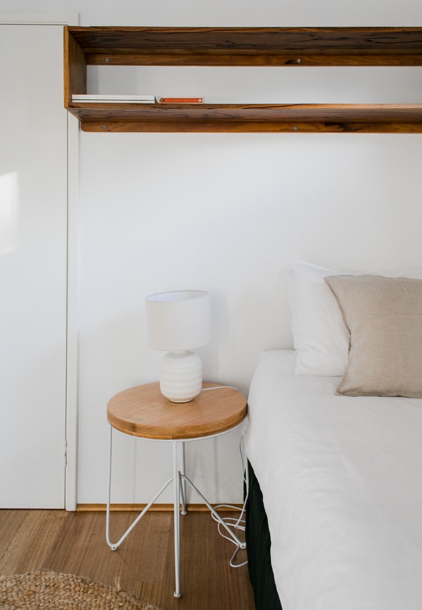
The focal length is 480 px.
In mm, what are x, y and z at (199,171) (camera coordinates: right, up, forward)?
(-52, 599, 2146)

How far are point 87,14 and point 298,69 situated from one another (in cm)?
96

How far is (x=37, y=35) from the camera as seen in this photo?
209 centimetres

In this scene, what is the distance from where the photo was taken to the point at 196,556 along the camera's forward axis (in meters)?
1.88

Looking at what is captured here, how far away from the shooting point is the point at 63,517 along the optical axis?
2.17 meters

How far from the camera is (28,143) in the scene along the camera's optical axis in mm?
2139

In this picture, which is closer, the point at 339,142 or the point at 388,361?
the point at 388,361

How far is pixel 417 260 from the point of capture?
2.18 m

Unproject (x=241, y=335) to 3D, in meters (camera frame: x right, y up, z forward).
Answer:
(0.14, -0.14, 2.20)

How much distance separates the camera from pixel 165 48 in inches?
80.1

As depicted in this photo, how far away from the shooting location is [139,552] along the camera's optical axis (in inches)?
75.2

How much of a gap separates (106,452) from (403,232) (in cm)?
170

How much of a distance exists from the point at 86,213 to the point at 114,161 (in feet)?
0.87

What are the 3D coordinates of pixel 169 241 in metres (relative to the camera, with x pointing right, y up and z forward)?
(-0.19, 0.29, 2.17)

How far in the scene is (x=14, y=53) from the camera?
210cm

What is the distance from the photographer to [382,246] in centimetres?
217

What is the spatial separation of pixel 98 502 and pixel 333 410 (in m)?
1.37

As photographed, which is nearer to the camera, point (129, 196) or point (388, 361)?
point (388, 361)

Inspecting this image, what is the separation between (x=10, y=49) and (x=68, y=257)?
938 mm

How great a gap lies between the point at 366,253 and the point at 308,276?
1.34ft

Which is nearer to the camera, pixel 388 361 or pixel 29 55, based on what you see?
pixel 388 361
